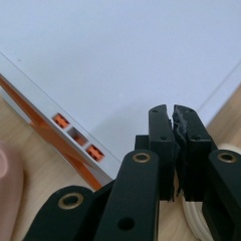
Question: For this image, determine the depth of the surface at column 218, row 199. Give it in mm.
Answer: It's roughly 68 millimetres from the lens.

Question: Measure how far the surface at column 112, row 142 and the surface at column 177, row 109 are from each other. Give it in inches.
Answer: Looks like 1.6 inches.

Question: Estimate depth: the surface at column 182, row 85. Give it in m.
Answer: It's about 0.138 metres away.

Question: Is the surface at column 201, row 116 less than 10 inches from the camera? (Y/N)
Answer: Y

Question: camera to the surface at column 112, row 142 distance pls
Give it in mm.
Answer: The surface at column 112, row 142 sits about 121 millimetres away.

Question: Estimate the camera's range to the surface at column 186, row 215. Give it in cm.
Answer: Somewhere near 25.2 centimetres.

